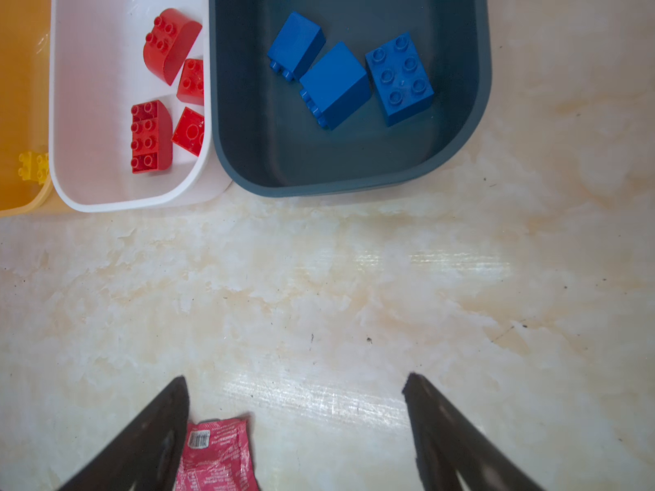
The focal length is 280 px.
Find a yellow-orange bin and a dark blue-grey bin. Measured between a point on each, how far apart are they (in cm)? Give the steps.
Yellow-orange bin: at (2, 111), depth ~ 32.6 cm
Dark blue-grey bin: at (283, 157), depth ~ 23.8 cm
Gap across the image ~ 34.6 cm
Depth gap = 32.6 - 23.8 = 8.8 cm
Straight-line distance = sqrt(gap across the image**2 + depth gap**2) = sqrt(34.6**2 + 8.8**2) = 35.7 cm
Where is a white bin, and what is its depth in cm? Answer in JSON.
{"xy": [103, 80], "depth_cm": 28.3}
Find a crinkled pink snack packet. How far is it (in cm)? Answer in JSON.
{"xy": [215, 467], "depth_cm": 22.6}
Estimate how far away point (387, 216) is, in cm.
21.1
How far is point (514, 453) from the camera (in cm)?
17.8
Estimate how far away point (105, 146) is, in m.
0.28
